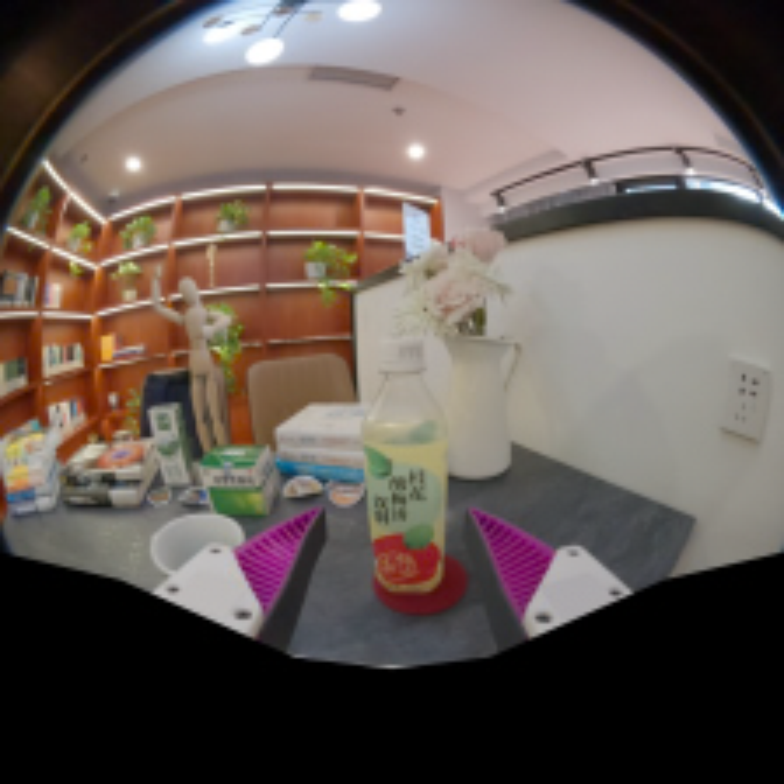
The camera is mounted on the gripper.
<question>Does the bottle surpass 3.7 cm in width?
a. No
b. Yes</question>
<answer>b</answer>
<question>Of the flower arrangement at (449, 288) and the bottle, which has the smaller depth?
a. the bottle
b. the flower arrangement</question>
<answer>a</answer>
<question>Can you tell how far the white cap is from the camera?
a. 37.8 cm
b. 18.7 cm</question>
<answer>b</answer>
